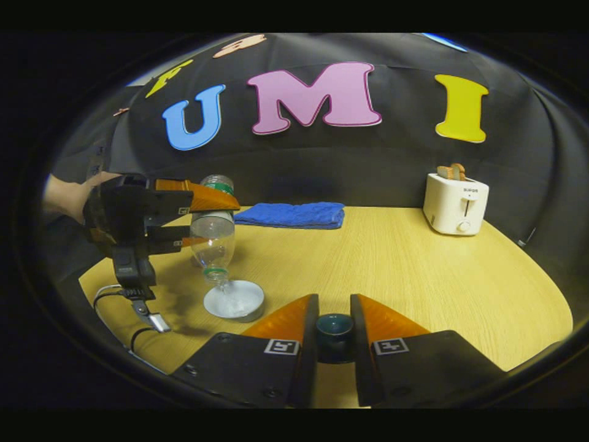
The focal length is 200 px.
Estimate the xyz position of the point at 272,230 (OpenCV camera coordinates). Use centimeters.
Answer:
(-6.2, 3.0, 55.2)

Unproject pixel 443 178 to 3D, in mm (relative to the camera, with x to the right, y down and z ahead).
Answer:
(369, -129, 379)

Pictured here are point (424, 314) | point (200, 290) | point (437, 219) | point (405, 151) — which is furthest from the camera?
point (405, 151)

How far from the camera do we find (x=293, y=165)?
606 millimetres

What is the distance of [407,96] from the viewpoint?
364mm

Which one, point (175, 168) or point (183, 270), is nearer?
point (183, 270)

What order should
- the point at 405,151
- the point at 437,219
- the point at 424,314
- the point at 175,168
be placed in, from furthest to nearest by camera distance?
the point at 175,168, the point at 405,151, the point at 437,219, the point at 424,314

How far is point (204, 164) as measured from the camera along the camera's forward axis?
68.6 centimetres

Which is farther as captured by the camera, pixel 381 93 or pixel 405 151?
pixel 405 151

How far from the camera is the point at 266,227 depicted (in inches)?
22.89

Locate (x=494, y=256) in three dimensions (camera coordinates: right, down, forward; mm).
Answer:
(417, 87, 245)

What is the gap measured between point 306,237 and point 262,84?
54.8 centimetres

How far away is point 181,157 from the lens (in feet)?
2.255

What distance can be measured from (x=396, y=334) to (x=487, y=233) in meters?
0.538

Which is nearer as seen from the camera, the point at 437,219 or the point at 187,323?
the point at 187,323

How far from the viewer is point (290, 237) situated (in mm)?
496

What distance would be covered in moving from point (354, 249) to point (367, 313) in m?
0.311

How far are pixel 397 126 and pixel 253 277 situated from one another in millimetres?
557

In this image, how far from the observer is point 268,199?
2.321ft

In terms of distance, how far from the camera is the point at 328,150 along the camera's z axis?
545 millimetres

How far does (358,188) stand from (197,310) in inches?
22.36

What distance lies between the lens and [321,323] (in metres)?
0.102

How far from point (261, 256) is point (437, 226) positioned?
0.428 meters
